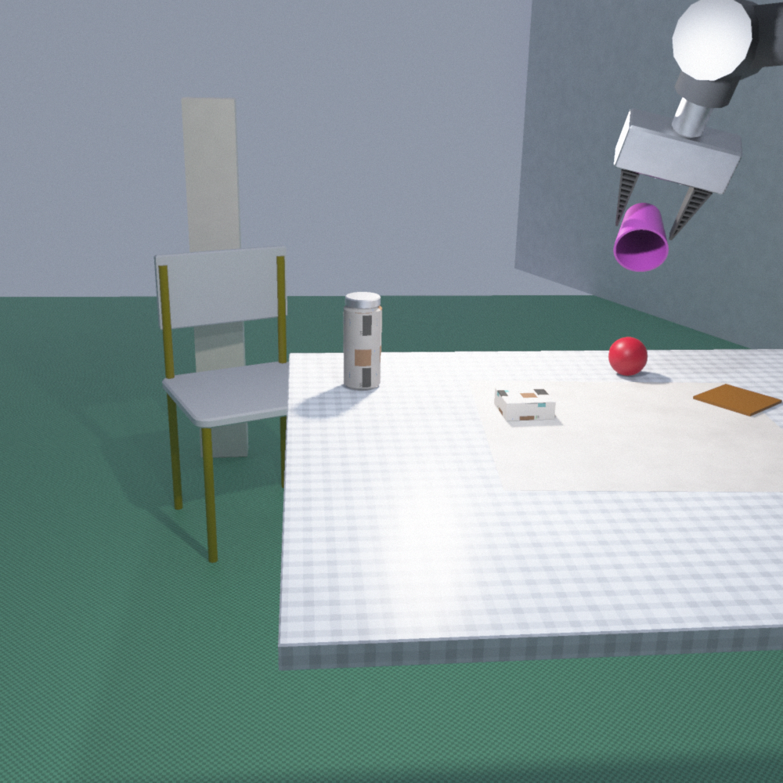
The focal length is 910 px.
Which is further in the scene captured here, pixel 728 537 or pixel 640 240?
pixel 640 240

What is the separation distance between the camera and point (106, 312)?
17.640ft

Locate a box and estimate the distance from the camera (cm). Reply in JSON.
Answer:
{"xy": [525, 403], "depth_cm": 137.0}

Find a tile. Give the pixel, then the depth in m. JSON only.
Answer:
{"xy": [737, 399], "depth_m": 1.470}

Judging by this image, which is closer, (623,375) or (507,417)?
(507,417)

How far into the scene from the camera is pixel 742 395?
1488mm

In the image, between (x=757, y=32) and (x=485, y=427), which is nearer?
(x=757, y=32)

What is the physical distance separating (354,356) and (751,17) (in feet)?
2.412

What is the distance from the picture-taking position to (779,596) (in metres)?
0.933

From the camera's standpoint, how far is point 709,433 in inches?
52.98

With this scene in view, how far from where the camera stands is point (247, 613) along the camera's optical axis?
97.56 inches

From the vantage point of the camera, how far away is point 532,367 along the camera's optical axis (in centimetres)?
162.4

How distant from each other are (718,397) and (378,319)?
56.3 centimetres

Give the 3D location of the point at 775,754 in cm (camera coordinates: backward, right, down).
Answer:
(-200.7, 84.3, 79.6)

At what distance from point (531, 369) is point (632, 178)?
46.3 centimetres

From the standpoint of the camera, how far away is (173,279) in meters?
2.803

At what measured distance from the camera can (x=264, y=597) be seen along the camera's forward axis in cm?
255.6

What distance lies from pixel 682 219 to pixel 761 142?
3876 mm

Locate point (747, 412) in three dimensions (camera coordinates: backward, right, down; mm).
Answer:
(-1417, 551, 32)
